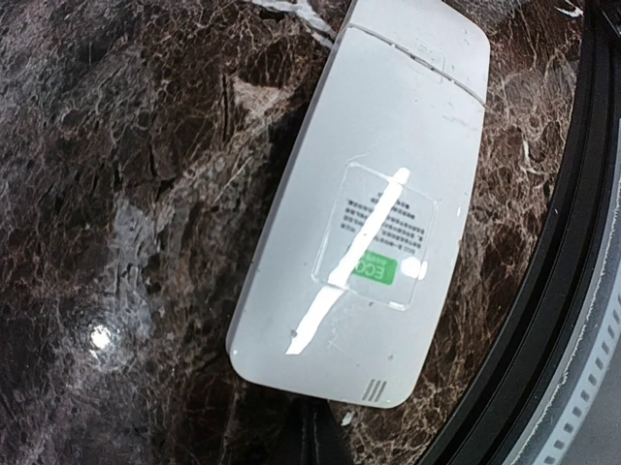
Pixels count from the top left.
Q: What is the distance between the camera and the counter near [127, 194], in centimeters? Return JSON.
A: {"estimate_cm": 8.5}
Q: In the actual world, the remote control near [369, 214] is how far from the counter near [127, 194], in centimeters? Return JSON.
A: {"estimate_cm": 6.6}
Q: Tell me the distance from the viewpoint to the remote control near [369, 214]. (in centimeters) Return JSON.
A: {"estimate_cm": 8.2}
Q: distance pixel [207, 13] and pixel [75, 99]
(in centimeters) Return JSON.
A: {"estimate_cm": 5.1}
